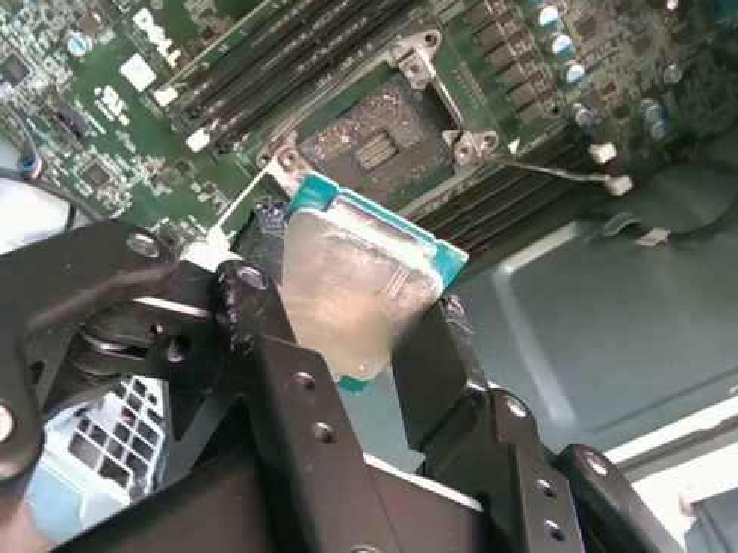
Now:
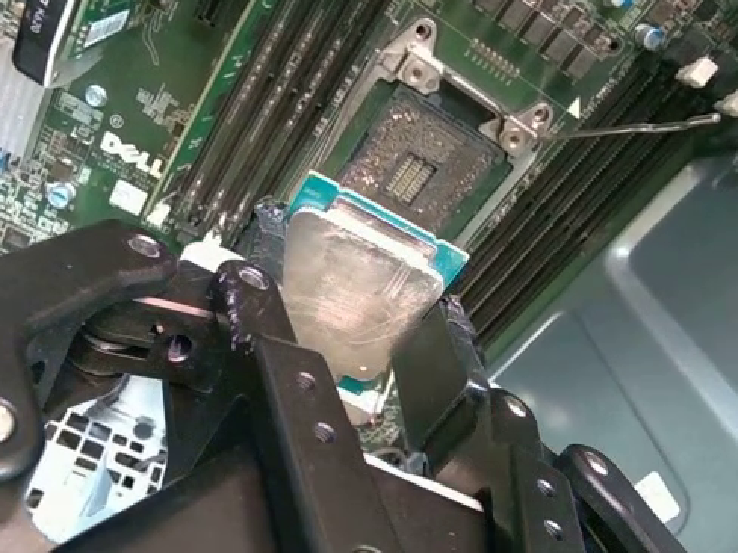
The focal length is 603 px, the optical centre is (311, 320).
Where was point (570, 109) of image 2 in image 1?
[510, 145]
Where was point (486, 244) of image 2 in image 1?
hidden
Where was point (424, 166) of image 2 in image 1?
[390, 146]
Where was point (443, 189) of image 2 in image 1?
[398, 170]
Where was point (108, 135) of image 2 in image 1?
[144, 11]
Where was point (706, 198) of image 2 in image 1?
[576, 249]
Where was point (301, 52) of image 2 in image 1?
[333, 13]
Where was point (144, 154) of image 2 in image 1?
[168, 41]
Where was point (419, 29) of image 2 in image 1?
[428, 37]
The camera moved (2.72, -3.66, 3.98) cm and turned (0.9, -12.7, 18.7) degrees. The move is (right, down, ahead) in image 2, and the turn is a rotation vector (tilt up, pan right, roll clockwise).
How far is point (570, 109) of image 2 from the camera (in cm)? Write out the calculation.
Same point in image 1: (510, 145)
Lens distortion: small
With the camera's turn undone = (510, 145) rotated by (-0.9, 12.7, -18.7) degrees = (594, 57)
Parallax in y = 57 - 109 = -52 px
Pixels from centre = 57 - 320 = -263 px
Depth = (focal length * move down - pixels from centre * move ahead) / parallax = (603 * (-3.66) - (-263) * 3.98) / (-52) = (-2206.98 - (-1046.74)) / (-52) = -1160.24 / (-52) = 22.3 cm
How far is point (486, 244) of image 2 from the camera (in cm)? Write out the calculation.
Same point in image 1: hidden, so can't triangulate
Depth: about 25.6 cm
